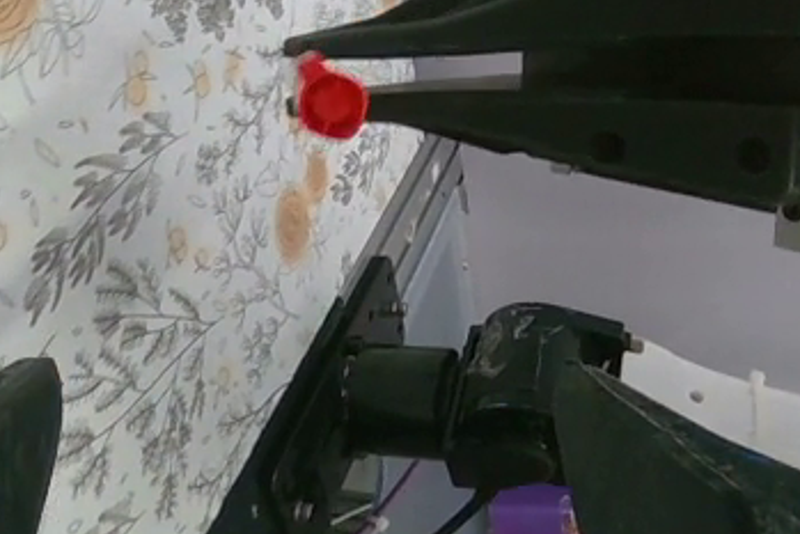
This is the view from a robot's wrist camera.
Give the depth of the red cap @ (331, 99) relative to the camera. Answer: About 15.7 centimeters
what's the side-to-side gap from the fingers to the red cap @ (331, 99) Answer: Right 0.4 centimeters
